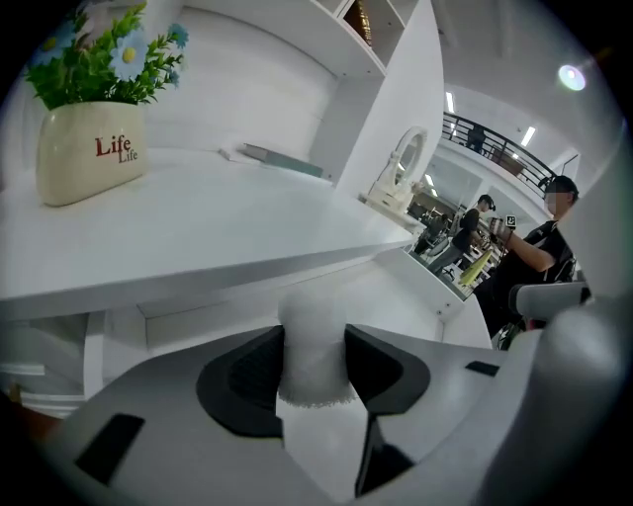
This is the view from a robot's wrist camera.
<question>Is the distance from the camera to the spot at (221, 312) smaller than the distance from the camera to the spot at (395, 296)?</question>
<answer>Yes</answer>
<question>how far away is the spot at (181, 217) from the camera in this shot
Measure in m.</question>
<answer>0.085 metres</answer>
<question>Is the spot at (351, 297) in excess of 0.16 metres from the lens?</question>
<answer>Yes</answer>
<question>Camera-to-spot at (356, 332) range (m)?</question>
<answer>0.080 metres</answer>
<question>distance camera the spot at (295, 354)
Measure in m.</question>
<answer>0.080 metres</answer>
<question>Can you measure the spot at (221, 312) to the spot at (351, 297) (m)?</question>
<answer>0.217 metres</answer>
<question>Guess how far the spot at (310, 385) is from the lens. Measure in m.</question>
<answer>0.071 metres</answer>
